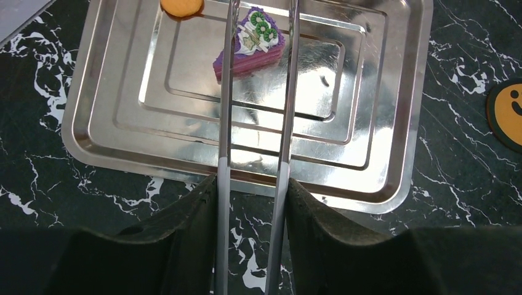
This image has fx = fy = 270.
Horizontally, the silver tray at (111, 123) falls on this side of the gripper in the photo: left
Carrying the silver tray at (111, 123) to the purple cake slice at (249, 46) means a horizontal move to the right in the frame.
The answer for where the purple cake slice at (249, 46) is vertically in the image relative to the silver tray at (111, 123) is up.
